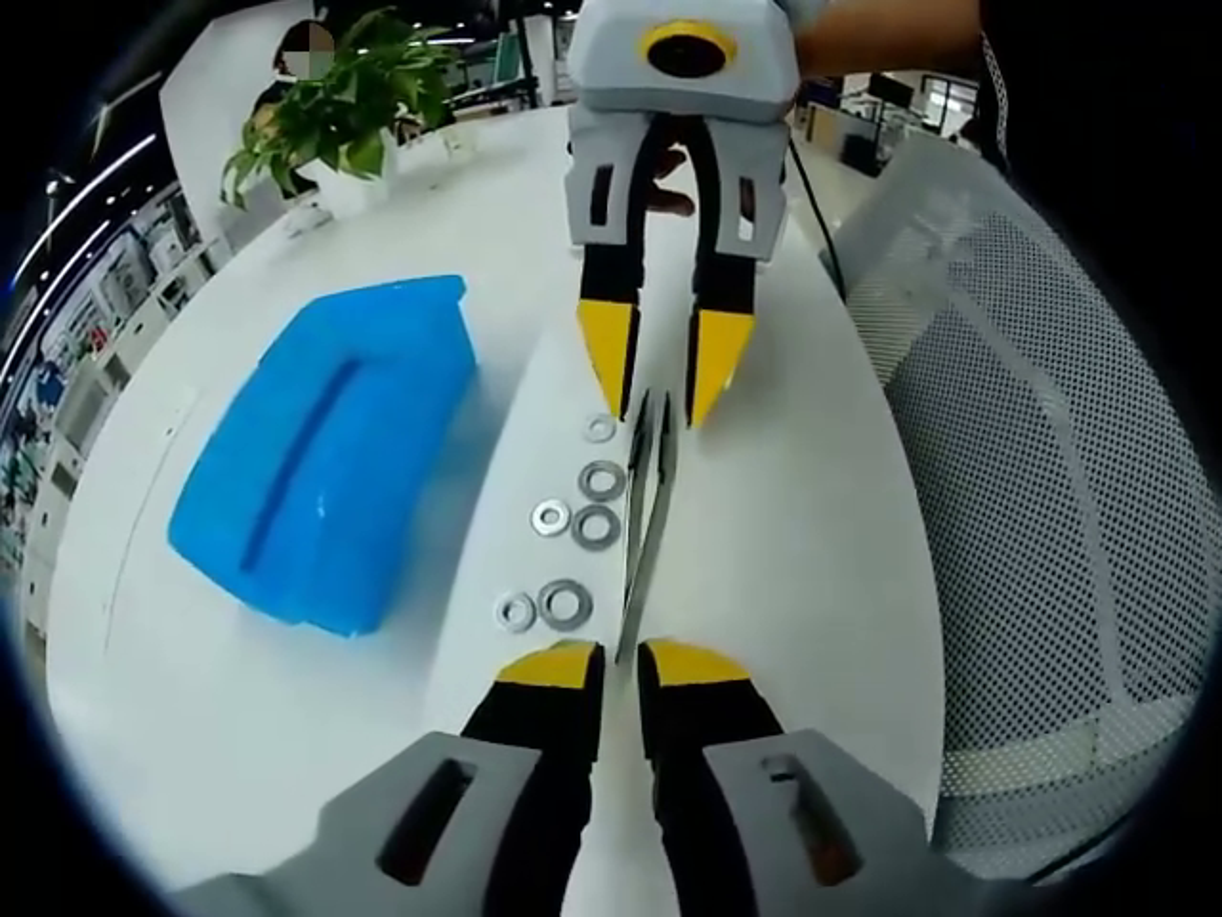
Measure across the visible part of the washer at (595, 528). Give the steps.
True size ≈ 1.9 cm
Edges: (582, 508), (608, 548)
Size in the image = √((608 − 582)² + (548 − 508)²) = 48 px
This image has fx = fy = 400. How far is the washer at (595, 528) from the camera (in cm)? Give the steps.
Distance = focal length × true size ÷ size in the image = 400 × 1.9 ÷ 48 = 15.8 cm
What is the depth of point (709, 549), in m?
0.147
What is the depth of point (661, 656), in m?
0.099
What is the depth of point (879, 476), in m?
0.161
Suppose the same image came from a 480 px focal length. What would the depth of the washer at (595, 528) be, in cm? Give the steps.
Distance = focal length × true size ÷ size in the image = 480 × 1.9 ÷ 48 = 19.0 cm
